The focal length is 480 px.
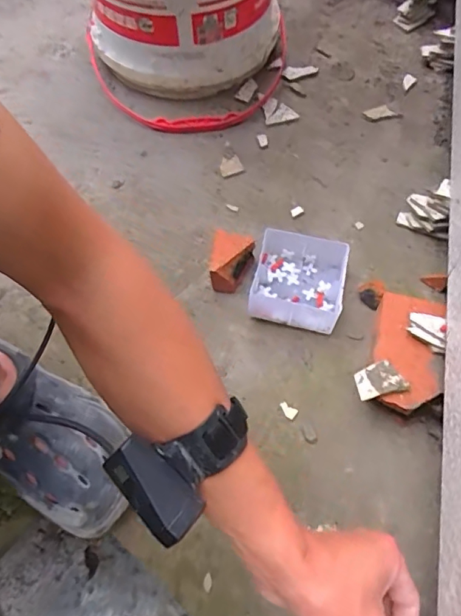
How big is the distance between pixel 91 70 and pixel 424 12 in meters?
0.614

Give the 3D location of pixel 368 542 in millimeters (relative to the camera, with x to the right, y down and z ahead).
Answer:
(104, 177, 367)

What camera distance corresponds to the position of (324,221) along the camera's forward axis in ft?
2.228

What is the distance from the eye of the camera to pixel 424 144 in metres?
0.748

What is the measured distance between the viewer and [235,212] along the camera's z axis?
0.695m

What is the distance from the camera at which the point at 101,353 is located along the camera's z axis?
1.114 feet

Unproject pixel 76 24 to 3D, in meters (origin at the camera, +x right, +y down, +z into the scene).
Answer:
(-0.297, -0.548, 0.932)

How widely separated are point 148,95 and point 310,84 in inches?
10.89

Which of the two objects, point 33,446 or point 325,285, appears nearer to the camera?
point 33,446

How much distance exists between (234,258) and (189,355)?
0.908 feet

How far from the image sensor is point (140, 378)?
337mm

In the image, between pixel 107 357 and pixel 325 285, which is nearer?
pixel 107 357

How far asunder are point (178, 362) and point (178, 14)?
0.589m

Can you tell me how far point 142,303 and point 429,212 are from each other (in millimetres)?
457

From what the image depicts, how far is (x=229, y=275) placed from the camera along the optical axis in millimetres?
605

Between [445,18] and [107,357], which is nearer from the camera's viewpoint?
[107,357]

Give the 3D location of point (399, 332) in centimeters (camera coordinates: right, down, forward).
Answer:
(19.1, 2.7, 54.3)

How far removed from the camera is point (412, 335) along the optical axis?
53.5 centimetres

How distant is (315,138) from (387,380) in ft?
1.426

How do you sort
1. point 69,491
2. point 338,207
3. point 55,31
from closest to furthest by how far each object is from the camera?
point 69,491 < point 338,207 < point 55,31

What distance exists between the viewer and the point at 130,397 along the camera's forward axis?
347 mm

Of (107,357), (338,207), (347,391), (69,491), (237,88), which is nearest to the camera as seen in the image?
(107,357)

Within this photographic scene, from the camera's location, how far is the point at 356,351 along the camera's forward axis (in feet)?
1.913
